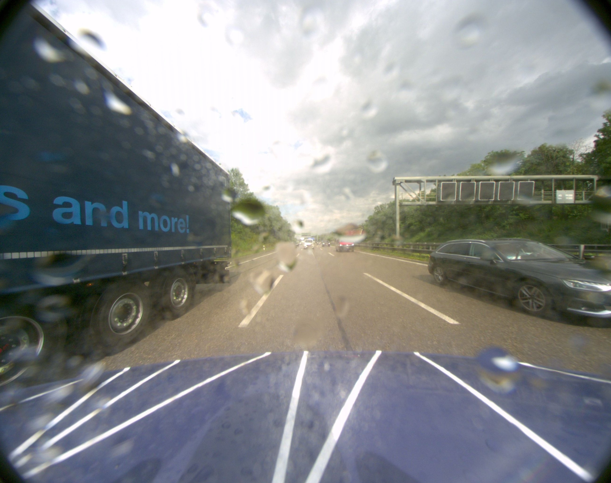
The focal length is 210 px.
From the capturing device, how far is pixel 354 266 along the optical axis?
12984 mm

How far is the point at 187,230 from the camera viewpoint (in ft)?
15.7

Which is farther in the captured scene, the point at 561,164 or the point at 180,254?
the point at 561,164

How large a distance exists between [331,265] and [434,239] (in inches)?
2140

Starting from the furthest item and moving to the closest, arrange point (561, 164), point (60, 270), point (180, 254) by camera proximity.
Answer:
1. point (561, 164)
2. point (180, 254)
3. point (60, 270)

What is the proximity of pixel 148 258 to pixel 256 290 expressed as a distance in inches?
161

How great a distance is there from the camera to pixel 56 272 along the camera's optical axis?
2279 mm

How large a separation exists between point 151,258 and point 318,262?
43.2 feet

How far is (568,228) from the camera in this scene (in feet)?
95.6

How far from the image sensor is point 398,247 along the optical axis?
1984cm

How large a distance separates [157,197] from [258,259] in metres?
17.9

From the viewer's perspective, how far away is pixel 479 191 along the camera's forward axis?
70.6ft

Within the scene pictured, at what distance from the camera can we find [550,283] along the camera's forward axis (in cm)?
445

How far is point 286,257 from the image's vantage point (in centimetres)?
2249

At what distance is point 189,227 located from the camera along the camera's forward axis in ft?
16.0

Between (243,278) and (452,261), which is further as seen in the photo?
(243,278)

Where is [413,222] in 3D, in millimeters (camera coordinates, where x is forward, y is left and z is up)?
(67243, -33432, 6819)

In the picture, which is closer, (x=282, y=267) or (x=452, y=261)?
(x=452, y=261)

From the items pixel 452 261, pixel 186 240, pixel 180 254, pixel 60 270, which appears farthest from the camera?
pixel 452 261

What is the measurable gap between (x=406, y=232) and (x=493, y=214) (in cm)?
2548

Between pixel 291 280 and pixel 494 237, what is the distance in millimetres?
46881

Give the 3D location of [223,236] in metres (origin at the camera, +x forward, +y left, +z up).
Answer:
(6.77, 2.61, 0.22)

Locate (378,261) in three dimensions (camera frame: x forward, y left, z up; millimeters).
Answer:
(15078, -5033, -1266)
